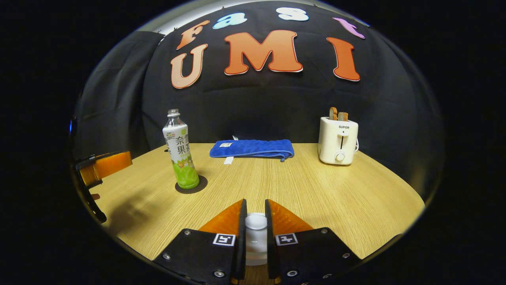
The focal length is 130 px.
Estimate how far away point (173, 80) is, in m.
0.596
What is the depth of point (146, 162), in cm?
42.7
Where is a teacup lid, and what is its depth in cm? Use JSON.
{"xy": [255, 222], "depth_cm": 9.4}
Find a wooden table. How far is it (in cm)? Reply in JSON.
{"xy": [316, 190], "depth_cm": 25.9}
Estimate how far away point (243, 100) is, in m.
0.597
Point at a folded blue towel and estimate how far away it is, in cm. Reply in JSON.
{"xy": [253, 148], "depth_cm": 52.4}
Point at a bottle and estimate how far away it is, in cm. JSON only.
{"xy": [179, 152], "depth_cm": 24.4}
